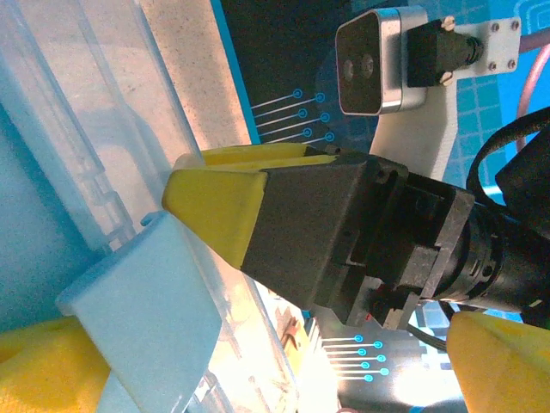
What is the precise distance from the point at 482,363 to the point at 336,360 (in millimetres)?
776

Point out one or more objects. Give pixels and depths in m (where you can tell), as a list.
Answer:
- pale-blue latch [146,310]: 0.103 m
- box wall [77,129]

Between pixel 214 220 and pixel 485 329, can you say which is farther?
pixel 214 220

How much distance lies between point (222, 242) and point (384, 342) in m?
0.719

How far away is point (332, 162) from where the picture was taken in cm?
12.1

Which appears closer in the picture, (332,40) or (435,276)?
(435,276)

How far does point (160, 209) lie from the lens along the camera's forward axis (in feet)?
0.415

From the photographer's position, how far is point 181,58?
1.456ft

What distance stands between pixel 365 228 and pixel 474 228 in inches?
2.52

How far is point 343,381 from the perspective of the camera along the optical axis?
0.789 m

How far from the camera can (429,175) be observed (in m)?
0.149

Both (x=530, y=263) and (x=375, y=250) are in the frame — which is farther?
(x=530, y=263)

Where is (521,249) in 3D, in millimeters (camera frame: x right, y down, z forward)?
(122, 22, 164)

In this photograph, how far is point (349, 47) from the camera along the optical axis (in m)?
0.156

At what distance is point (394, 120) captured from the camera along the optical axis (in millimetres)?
161

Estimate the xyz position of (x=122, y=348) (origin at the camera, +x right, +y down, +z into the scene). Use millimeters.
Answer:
(-42, 39, 91)

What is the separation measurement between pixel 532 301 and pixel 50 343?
21.0cm

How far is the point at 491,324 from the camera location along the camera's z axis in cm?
7.9
